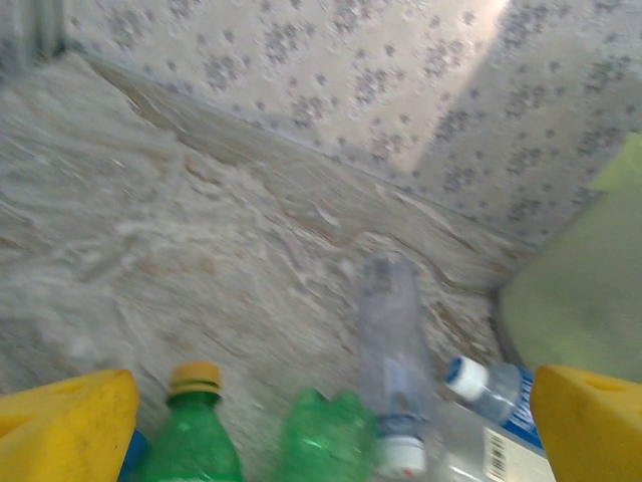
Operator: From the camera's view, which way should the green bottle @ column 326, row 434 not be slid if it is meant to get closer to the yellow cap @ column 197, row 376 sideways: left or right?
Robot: Right.
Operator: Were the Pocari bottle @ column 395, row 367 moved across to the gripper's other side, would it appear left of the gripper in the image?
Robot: Yes.
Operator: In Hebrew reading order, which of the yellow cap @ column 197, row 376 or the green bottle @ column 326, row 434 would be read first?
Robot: The green bottle.
